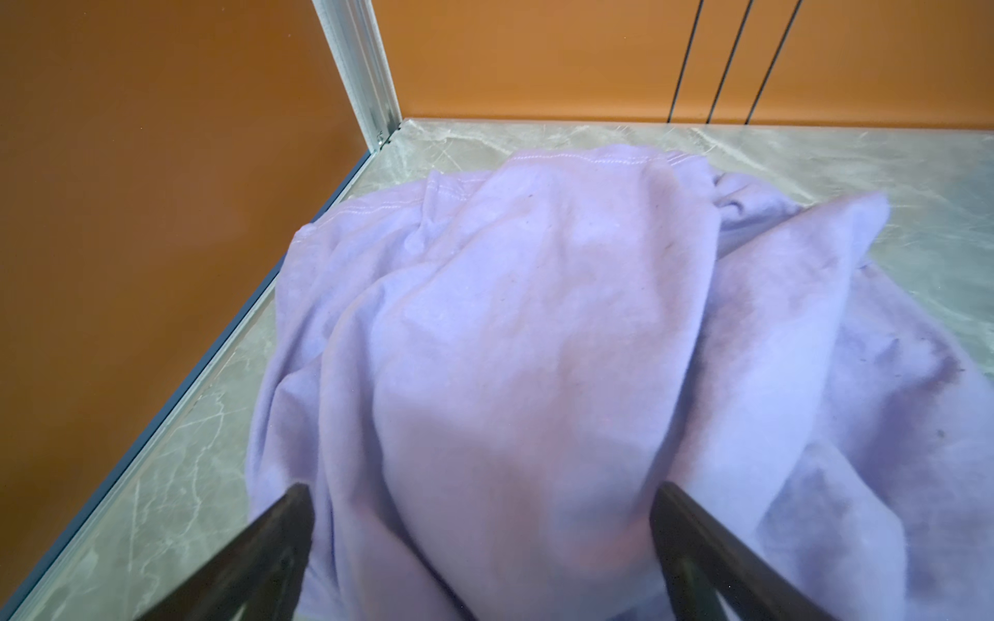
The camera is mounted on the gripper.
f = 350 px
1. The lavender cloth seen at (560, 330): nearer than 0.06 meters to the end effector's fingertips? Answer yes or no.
no
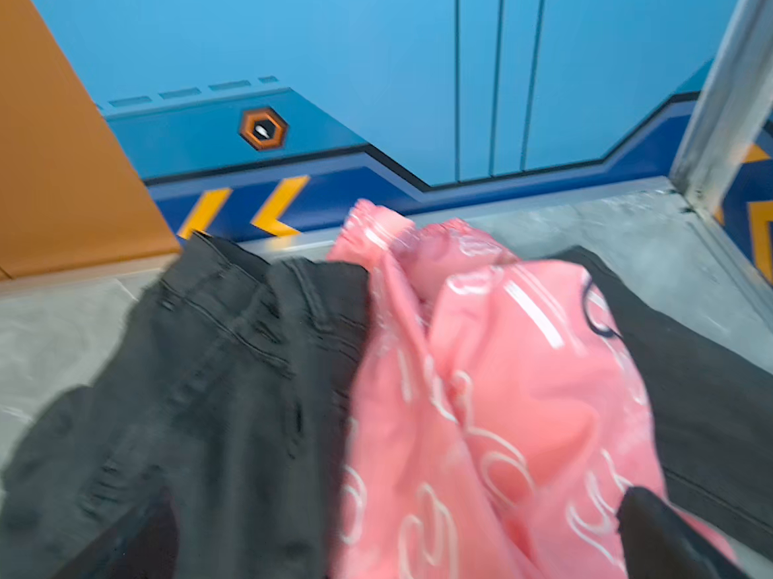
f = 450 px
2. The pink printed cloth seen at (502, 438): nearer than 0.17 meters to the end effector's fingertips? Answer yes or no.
yes
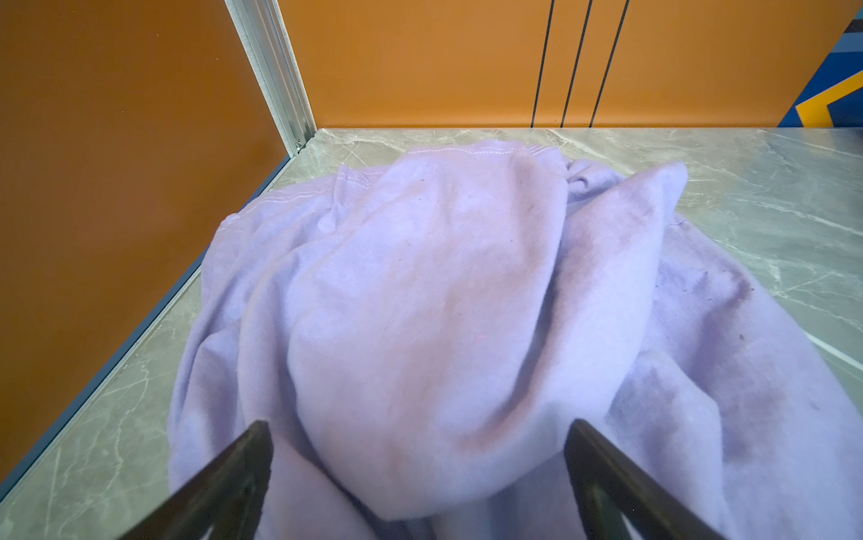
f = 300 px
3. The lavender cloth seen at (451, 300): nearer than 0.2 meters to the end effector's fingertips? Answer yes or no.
yes
